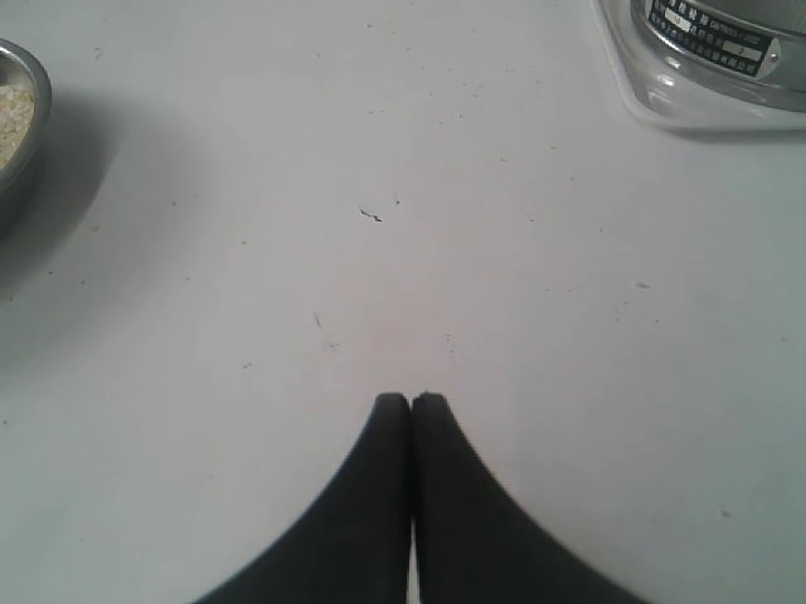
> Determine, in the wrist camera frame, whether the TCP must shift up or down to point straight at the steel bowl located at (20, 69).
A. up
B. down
A
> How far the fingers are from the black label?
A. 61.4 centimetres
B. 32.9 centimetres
B
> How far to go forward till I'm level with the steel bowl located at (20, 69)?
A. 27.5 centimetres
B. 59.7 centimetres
A
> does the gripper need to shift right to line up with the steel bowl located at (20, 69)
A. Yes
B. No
B
